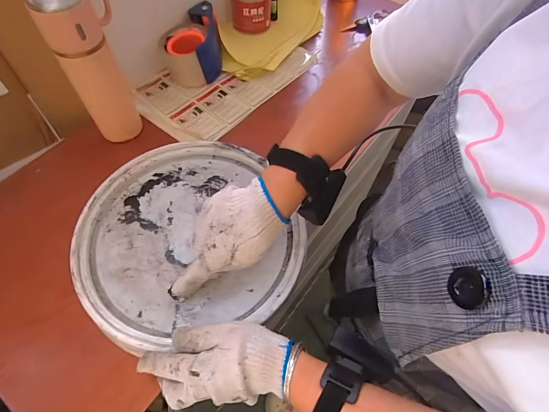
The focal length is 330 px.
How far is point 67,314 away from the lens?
1.317 feet

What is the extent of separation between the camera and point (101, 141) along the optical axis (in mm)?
539

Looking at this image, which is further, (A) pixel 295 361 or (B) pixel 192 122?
(B) pixel 192 122

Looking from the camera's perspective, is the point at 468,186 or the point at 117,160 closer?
the point at 468,186

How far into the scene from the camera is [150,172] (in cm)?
49.0

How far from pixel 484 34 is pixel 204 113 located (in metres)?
0.447

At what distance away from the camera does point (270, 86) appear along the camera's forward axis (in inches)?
24.49

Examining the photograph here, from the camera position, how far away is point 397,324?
278 millimetres

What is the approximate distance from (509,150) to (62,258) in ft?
1.660

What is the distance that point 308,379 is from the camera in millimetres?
310

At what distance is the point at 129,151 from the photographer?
0.540 metres

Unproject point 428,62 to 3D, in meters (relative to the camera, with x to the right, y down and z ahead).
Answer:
(0.133, -0.125, 0.282)

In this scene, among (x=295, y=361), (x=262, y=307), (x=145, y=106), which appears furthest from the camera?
(x=145, y=106)

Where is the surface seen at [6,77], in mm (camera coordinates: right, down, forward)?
(-422, -203, 511)

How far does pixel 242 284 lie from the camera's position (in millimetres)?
408

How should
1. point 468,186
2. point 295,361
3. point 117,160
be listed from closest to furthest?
point 468,186, point 295,361, point 117,160

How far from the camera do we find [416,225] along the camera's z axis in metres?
0.244

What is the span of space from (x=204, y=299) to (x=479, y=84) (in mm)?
348

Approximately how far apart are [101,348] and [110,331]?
0.045 m

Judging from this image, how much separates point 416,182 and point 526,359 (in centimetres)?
12.5

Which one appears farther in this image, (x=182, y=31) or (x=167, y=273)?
(x=182, y=31)

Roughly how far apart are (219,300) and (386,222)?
0.721ft

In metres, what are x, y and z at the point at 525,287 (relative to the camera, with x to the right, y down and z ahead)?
(0.129, 0.042, 0.167)
